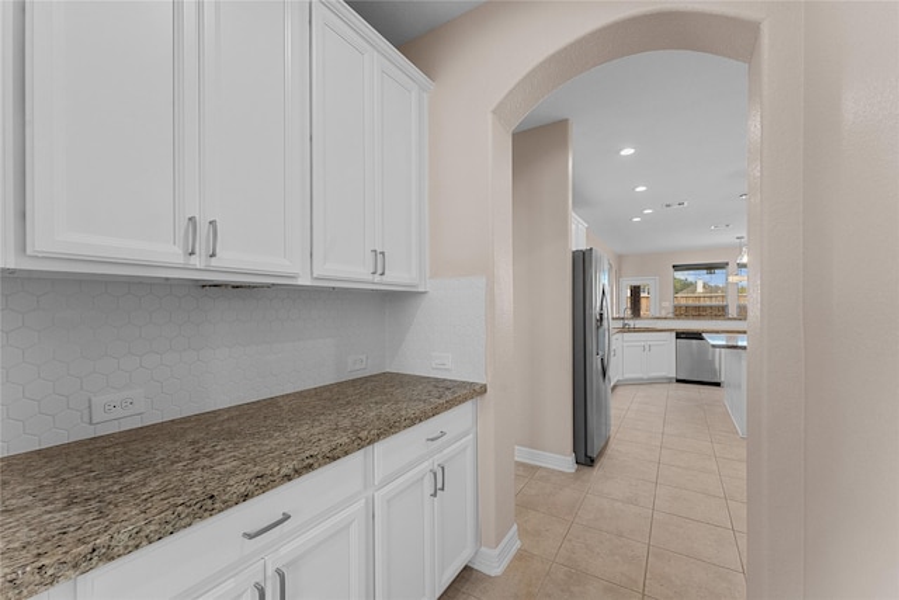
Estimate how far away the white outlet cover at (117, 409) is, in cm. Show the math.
Edges: (89, 411), (145, 400)
Actual size ≈ 17.8 cm
Size in pixels = √((145 − 89)² + (411 − 400)²) = 57 px
Focal length ≈ 370 px
Distance = focal length × actual size ÷ size in pixels = 370 × 17.8 ÷ 57 = 115.5 cm
